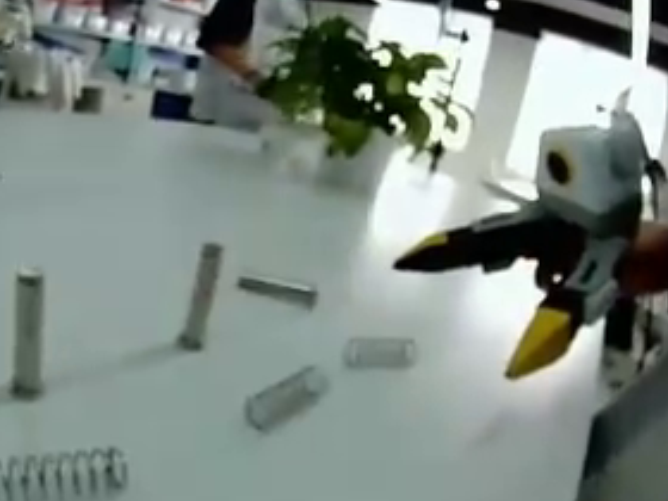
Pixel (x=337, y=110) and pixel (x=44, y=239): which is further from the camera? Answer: Pixel (x=337, y=110).
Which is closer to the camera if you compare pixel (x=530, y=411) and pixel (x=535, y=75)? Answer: Pixel (x=530, y=411).
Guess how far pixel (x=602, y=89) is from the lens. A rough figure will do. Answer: 4079 millimetres.
